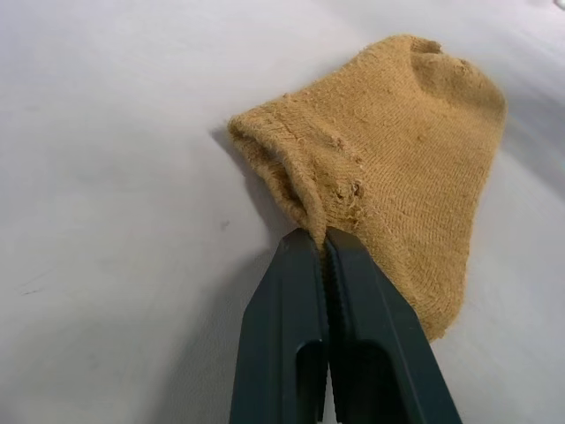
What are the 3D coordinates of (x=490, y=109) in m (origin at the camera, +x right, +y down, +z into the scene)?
(0.101, -0.050, 0.166)

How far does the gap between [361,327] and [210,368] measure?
0.039m

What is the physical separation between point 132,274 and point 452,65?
169mm

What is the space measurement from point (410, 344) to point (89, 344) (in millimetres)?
67

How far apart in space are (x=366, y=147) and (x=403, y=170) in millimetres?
16

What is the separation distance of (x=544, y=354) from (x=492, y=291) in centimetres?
2.2

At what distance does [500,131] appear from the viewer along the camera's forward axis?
0.162 metres

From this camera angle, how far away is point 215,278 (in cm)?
9.2

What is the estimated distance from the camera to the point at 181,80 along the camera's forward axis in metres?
0.131

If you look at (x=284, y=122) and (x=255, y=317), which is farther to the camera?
(x=284, y=122)

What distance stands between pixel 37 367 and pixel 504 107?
20.4 cm

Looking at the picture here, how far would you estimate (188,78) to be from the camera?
0.133m

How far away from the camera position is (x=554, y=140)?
0.191 meters

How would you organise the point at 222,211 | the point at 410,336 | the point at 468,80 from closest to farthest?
the point at 410,336, the point at 222,211, the point at 468,80

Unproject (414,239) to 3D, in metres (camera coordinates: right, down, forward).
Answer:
(0.042, 0.008, 0.109)

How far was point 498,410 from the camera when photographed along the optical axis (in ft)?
0.299

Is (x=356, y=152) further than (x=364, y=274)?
Yes

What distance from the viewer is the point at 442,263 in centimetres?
10.6

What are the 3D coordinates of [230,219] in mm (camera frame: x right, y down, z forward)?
(-14, 1, 103)

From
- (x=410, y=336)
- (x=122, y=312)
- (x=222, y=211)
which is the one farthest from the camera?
(x=222, y=211)

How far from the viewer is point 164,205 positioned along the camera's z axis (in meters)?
0.100

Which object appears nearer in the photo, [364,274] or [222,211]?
[364,274]

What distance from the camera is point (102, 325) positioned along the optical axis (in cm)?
8.0
